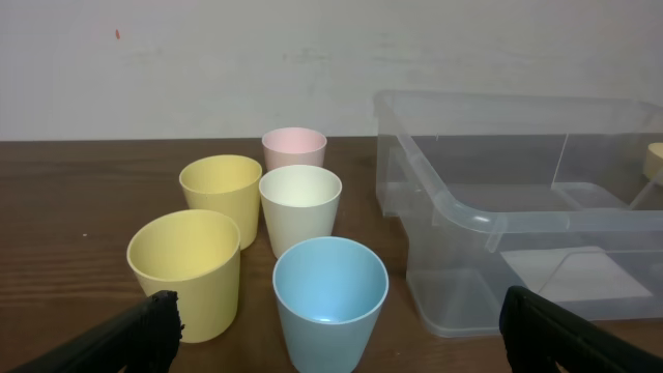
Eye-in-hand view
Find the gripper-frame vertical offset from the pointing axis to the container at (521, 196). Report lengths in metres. Down 0.141 m.
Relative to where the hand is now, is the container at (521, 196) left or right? Right.
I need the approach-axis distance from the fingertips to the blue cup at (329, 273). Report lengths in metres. 0.139 m.
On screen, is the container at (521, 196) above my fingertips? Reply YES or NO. YES.
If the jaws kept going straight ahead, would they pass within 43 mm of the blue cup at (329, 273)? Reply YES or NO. NO.
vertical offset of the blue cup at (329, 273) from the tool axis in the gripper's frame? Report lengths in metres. Down 0.106 m.
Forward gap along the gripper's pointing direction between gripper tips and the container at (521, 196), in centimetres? 33.8 cm.
